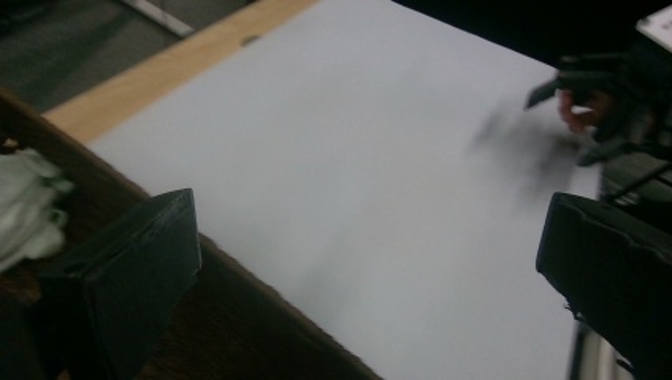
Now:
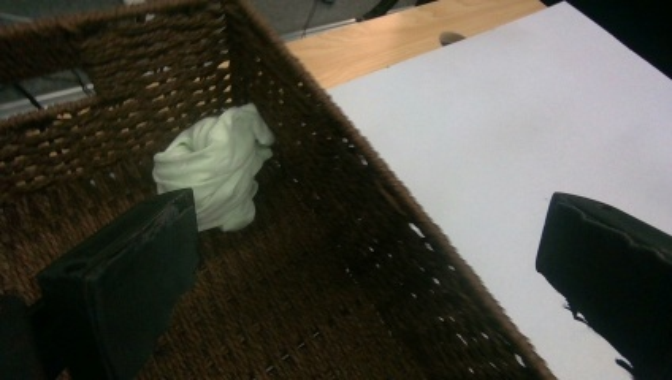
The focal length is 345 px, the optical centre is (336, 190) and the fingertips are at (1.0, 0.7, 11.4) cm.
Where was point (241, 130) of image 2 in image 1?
[13, 170]
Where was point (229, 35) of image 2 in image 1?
out of view
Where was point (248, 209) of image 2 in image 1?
[50, 234]
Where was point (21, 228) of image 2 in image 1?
out of view
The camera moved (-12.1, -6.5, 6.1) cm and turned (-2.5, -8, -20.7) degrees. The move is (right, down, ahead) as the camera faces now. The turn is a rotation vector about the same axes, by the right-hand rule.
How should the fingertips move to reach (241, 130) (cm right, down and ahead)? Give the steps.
In image 1: (13, 170)
Lens distortion: small
Without the rotation = (13, 170) rotated by (2.5, 8, 20.7) degrees = (117, 64)
Disparity in x = 117 − 241 = -124 px
Pixels from centre = 117 − 336 = -219 px
Depth = (focal length × move right − pixels from centre × move ahead) / disparity = (345 × (-12.1) − (-219) × 6.1) / (-124) = (-4174.5 − (-1335.9)) / (-124) = -2838.6 / (-124) = 22.9 cm
Right of the camera = (x − centre x) × depth / focal length = (241 − 336) × 22.9 / 345 = -6.3 cm
Down from the camera = (y − centre y) × depth / focal length = (130 − 190) × 22.9 / 345 = -4.0 cm
From the fingertips = (right, down, depth) − fingertips = (-6.3, -4.0, 22.9) − (1.0, 0.7, 11.4) = (-7.3, -4.7, 11.5) cm
If I closed now, would that point be between the fingertips? no
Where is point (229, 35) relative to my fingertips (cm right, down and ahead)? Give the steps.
In image 1: out of view, so can't triangulate
Depth ≈ 21.9 cm
Right of the camera = (x − centre x) × depth / focal length = (229 − 336) × 21.9 / 345 = -6.8 cm
Down from the camera = (y − centre y) × depth / focal length = (35 − 190) × 21.9 / 345 = -9.8 cm
From the fingertips = (right, down, depth) − fingertips = (-6.8, -9.8, 21.9) − (1.0, 0.7, 11.4) = (-7.8, -10.5, 10.5) cm
If I closed now, would that point be between the fingertips? no
